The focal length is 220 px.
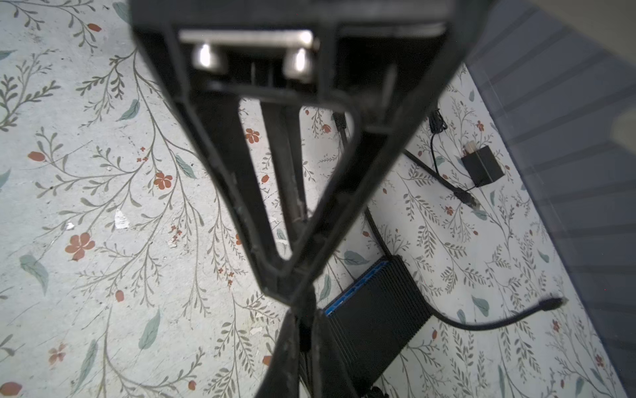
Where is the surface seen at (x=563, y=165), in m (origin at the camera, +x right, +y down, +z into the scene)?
(0.425, -0.043, 0.368)

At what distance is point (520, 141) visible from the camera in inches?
16.16

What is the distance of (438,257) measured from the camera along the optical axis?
0.940ft

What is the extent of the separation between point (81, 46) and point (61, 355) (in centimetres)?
25.1

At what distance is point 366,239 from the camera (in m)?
0.260

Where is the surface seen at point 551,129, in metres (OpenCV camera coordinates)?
(0.409, -0.101, 0.372)

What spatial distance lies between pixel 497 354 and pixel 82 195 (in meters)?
0.470

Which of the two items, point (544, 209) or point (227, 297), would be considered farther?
point (544, 209)

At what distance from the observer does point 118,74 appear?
0.219m

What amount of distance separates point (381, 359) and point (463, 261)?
18.1 centimetres

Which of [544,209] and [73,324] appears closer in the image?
[73,324]

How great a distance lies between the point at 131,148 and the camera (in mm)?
206

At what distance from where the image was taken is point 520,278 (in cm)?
32.3

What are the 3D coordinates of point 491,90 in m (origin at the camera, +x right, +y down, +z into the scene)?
(0.360, -0.188, 0.433)

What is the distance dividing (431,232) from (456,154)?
140 mm

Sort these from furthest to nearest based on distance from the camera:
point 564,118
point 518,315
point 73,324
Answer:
1. point 564,118
2. point 518,315
3. point 73,324

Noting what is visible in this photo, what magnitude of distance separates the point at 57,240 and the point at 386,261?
0.945 ft

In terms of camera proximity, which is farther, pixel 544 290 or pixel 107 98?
pixel 544 290

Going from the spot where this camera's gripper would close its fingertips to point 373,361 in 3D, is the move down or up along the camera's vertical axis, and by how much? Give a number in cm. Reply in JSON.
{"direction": "down", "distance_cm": 8.9}

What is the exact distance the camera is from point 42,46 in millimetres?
204

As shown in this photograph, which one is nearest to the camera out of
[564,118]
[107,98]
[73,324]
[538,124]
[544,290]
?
[73,324]

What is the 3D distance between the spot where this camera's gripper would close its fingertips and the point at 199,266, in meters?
0.141

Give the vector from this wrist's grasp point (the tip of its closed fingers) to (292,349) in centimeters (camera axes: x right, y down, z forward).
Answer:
(-0.3, -0.6, -2.5)

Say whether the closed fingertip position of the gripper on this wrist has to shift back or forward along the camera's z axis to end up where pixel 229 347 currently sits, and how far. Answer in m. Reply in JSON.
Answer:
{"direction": "forward", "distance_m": 0.096}

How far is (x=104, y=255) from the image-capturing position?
0.588 ft

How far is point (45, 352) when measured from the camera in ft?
0.509

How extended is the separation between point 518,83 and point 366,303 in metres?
0.465
